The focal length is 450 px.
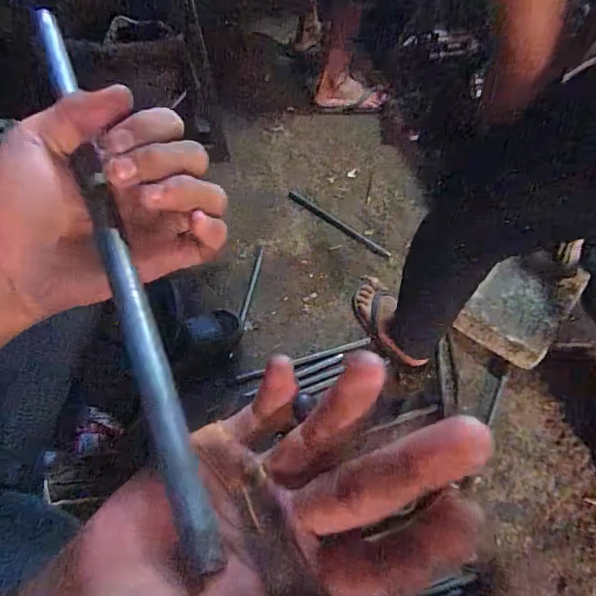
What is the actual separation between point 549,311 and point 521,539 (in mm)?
492

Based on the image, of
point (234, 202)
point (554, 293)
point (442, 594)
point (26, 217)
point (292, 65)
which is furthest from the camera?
point (292, 65)

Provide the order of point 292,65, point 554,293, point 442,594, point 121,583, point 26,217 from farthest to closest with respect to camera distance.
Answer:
point 292,65, point 554,293, point 442,594, point 26,217, point 121,583

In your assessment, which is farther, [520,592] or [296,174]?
[296,174]

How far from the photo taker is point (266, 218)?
125.7cm

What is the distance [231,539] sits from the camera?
0.166 metres

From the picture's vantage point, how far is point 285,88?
5.300 ft

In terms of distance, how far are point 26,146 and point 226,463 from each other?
0.183m

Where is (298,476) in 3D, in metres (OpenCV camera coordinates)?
(-0.001, 0.071, 0.174)

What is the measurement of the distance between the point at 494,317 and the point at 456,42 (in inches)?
29.49

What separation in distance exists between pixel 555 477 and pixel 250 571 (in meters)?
1.050

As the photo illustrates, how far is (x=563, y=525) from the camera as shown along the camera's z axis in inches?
37.65

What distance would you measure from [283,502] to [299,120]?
56.59 inches

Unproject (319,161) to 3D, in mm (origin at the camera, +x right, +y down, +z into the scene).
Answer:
(53, -415, 1424)

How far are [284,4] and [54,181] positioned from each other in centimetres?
175.7

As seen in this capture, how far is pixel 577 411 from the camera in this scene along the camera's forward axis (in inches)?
42.64

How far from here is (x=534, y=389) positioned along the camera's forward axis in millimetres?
1109

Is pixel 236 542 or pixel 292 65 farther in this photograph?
pixel 292 65

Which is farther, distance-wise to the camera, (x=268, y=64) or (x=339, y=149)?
(x=268, y=64)

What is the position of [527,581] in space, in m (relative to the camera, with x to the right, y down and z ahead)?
(0.418, 0.531, 0.867)

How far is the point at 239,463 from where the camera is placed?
0.582ft

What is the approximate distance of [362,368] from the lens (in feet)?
0.485

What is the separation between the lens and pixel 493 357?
3.702ft
